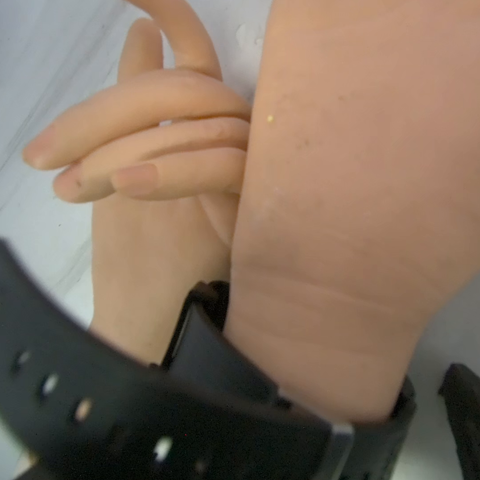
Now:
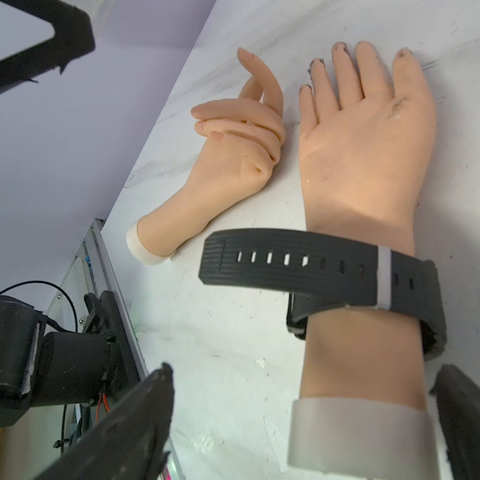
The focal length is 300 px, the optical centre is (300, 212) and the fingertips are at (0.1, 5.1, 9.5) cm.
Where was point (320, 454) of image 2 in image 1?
out of view
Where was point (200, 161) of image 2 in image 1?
[101, 253]
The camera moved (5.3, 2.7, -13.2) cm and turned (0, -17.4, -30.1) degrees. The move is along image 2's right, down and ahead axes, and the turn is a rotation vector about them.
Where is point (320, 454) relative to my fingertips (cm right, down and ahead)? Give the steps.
In image 1: out of view, so can't triangulate
Depth by eye ≈ 9.1 cm
Right of the camera ≈ 0.6 cm
Down from the camera ≈ 6.8 cm
From the fingertips = (right, down, depth) - fingertips = (0.6, 6.8, 9.1) - (0.1, 5.1, 9.5) = (0.5, 1.7, -0.4) cm
If I closed now, would that point be between the fingertips? maybe
